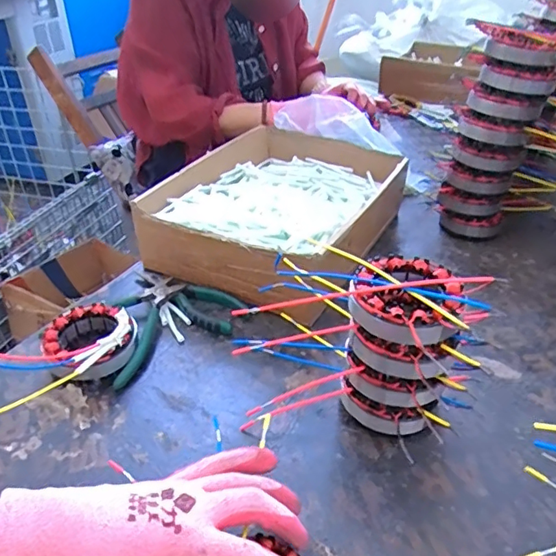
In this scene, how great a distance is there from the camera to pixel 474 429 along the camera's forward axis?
44.7 centimetres

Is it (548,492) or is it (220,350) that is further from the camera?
(220,350)

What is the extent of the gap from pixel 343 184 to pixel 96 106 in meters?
0.75

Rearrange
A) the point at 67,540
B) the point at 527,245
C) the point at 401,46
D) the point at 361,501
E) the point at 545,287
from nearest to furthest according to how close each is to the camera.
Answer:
the point at 67,540 → the point at 361,501 → the point at 545,287 → the point at 527,245 → the point at 401,46

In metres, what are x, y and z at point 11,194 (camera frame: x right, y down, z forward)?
(-0.772, -0.242, 1.506)

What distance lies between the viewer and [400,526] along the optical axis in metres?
0.38

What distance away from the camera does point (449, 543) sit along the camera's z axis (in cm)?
36.8

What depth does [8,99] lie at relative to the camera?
1301 mm

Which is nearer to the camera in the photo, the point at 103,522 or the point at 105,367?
the point at 103,522

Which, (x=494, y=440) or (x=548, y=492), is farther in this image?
(x=494, y=440)

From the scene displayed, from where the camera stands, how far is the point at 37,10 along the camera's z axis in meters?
1.68

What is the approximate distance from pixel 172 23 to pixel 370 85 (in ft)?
1.94

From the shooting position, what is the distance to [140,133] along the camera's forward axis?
1120 mm

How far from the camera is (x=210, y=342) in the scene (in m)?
0.54

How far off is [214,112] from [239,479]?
726 mm

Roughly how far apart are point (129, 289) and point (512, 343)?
0.43 m

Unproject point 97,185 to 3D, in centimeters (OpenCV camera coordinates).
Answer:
(-47.0, -24.2, 135.1)

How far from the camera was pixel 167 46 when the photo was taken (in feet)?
3.09

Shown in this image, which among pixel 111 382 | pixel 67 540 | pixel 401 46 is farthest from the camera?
pixel 401 46

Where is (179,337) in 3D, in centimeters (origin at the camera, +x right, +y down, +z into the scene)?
(-10.2, 6.2, 53.8)

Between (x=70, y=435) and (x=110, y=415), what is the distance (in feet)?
0.12

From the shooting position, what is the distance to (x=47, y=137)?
135.1 cm

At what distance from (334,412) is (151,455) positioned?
0.530 feet
